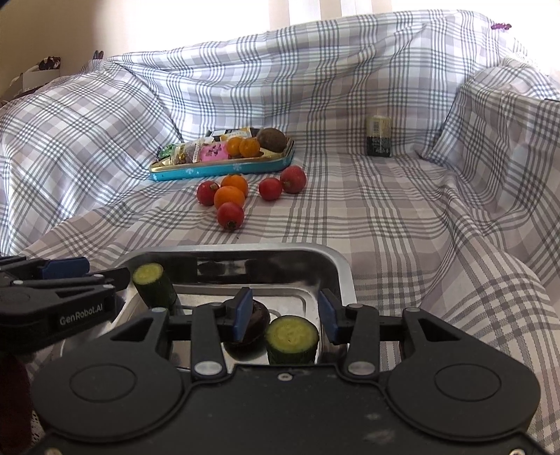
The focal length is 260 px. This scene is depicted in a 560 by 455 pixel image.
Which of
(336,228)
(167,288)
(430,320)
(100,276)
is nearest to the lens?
(430,320)

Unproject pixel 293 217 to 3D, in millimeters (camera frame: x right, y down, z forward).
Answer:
(8, -17, 322)

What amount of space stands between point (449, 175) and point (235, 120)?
508 millimetres

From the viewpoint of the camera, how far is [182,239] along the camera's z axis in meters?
0.295

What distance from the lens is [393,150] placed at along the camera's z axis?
0.541 meters

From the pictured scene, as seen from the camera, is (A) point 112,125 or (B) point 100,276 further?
(A) point 112,125

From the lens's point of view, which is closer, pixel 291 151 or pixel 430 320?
pixel 430 320

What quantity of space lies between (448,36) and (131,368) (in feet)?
2.317

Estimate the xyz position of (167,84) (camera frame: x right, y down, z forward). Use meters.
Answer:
(-0.314, -0.383, 0.555)

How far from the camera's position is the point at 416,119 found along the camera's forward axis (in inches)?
19.27

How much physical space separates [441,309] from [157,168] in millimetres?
524

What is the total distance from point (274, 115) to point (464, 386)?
25.20 inches

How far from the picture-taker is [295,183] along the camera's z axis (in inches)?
14.60

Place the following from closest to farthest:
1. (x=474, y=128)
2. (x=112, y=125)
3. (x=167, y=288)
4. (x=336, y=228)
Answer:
(x=167, y=288) < (x=336, y=228) < (x=474, y=128) < (x=112, y=125)

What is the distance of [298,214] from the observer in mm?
325

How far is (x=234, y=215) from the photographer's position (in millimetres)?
296

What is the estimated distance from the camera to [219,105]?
574 millimetres

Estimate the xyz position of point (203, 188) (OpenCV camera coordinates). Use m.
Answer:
(-0.118, -0.060, 0.352)

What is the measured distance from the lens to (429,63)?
0.409 meters

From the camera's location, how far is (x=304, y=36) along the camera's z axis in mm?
469

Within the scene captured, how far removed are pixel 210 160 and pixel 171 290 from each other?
307mm

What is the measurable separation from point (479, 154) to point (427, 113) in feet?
0.553

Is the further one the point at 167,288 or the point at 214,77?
the point at 214,77
